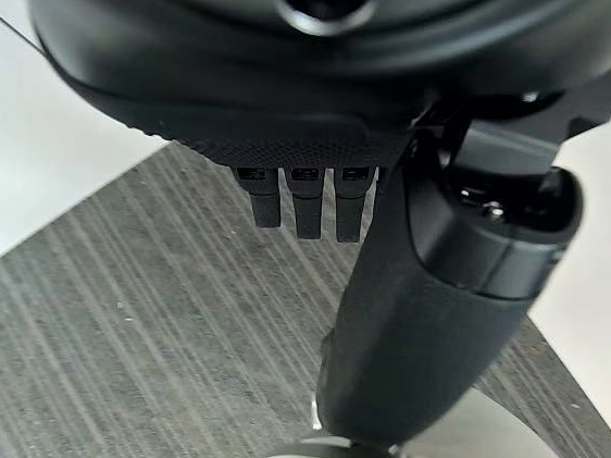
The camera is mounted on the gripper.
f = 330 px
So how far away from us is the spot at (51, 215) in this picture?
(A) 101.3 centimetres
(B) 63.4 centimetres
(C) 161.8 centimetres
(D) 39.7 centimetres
B
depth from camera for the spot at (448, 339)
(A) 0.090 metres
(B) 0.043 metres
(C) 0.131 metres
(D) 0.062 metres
D
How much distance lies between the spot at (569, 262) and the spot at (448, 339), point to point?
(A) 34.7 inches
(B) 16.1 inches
B
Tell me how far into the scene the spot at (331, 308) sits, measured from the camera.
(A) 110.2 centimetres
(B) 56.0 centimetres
B
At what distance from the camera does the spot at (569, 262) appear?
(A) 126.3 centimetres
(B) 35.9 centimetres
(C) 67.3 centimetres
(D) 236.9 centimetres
B
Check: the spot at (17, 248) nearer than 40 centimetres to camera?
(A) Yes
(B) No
B
